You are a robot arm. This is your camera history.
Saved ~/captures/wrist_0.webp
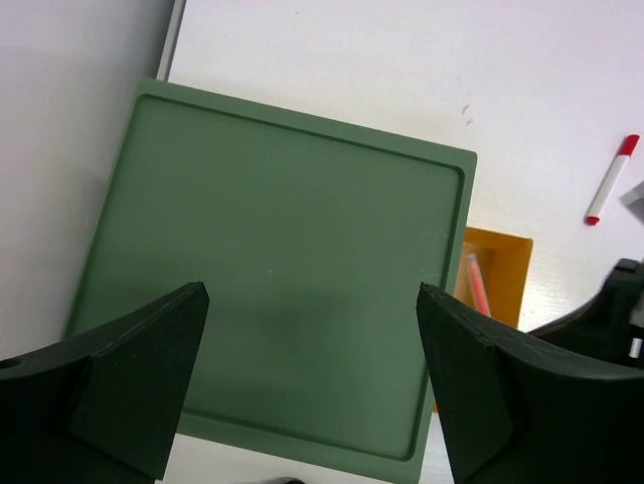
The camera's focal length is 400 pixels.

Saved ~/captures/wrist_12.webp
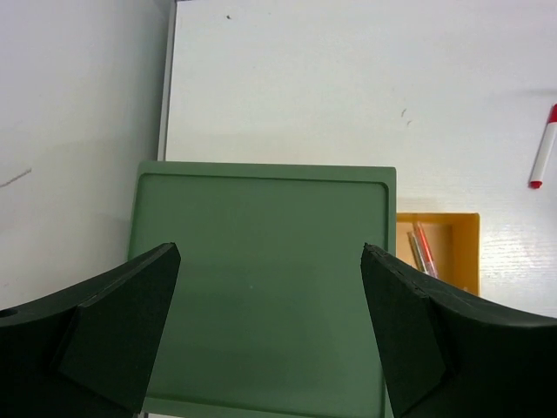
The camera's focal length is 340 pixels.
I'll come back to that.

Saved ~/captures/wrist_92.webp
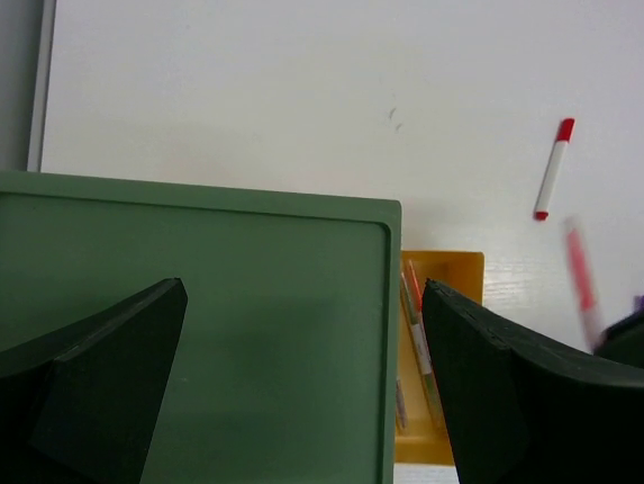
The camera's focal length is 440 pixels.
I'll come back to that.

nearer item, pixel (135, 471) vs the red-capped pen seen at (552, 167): pixel (135, 471)
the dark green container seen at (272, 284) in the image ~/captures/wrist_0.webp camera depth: 21 centimetres
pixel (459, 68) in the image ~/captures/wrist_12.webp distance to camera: 48 centimetres
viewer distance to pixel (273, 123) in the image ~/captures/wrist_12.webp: 50 centimetres
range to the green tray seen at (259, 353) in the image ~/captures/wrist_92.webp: 21 centimetres
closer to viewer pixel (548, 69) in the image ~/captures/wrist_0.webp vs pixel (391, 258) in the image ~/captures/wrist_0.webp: pixel (391, 258) in the image ~/captures/wrist_0.webp
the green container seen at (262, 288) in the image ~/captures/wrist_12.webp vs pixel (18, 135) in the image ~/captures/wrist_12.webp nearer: the green container seen at (262, 288) in the image ~/captures/wrist_12.webp
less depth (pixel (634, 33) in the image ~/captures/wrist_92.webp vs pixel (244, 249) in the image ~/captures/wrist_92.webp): pixel (244, 249) in the image ~/captures/wrist_92.webp
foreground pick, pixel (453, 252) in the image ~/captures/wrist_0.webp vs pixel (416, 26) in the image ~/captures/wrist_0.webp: pixel (453, 252) in the image ~/captures/wrist_0.webp
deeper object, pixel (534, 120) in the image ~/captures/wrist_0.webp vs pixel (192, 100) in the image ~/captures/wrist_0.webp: pixel (534, 120) in the image ~/captures/wrist_0.webp
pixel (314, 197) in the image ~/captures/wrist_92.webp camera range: 22 centimetres
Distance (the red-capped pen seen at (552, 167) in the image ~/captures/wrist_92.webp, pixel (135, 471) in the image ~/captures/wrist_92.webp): 50 centimetres
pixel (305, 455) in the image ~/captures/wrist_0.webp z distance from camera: 20 centimetres
